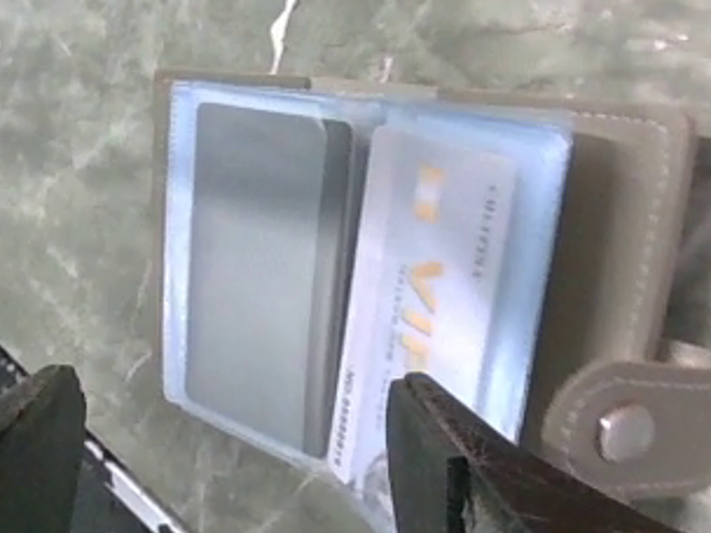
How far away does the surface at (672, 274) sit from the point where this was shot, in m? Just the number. 0.179
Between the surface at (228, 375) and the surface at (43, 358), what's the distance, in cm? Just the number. 12.4
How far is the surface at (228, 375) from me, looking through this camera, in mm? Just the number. 251
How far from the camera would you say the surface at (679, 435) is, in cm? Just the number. 16.7
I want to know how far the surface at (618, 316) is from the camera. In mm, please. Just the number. 179
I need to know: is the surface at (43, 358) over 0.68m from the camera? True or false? false
